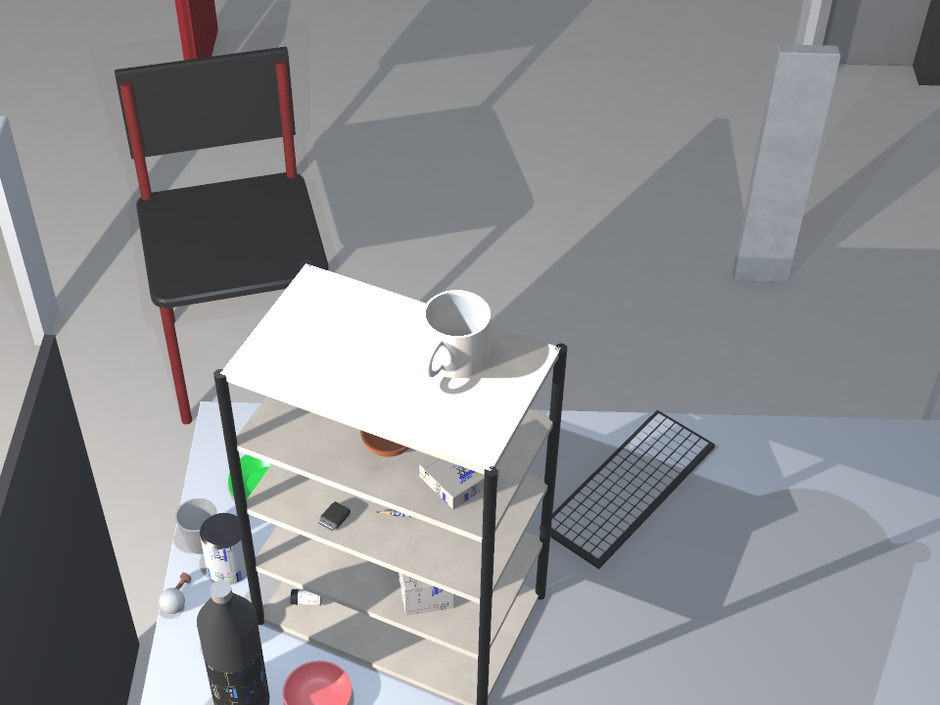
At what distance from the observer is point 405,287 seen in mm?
4253

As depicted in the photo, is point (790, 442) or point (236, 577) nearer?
point (236, 577)

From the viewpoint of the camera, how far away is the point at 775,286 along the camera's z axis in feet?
14.033

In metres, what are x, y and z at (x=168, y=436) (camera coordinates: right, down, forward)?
(-0.790, 0.220, 3.852)

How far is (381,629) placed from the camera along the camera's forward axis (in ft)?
7.934

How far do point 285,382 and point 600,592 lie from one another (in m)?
0.777

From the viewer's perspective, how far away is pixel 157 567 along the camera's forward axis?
356.6 centimetres

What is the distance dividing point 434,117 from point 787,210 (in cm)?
128.7

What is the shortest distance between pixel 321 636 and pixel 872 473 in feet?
3.423

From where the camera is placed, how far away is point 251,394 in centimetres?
395.9

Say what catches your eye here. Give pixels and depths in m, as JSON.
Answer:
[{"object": "can", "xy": [222, 547], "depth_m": 2.411}, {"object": "mug", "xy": [455, 321], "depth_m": 2.046}]

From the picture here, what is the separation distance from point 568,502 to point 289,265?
1300mm

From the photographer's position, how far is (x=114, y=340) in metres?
4.090

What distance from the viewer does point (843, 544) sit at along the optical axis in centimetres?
256.4

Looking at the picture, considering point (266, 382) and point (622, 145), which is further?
point (622, 145)

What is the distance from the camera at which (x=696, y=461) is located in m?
2.671

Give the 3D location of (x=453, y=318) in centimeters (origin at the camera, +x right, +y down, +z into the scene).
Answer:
(-2.2, -4.7, 204.2)
